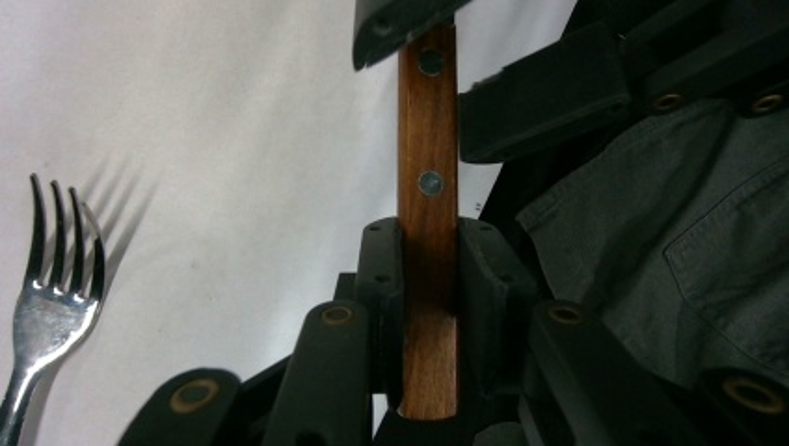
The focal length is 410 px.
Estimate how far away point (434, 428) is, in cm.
25.3
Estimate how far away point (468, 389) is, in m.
0.24
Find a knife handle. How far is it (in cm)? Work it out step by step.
Location: (428, 231)
Opposite edges: (399, 222), (456, 222)
Apparent size = 456 - 399 = 57 px
Real size ≈ 1.3 cm
Depth = focal length × real size / apparent size = 410 × 1.3 / 57 = 9.4 cm
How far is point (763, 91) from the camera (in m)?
0.09
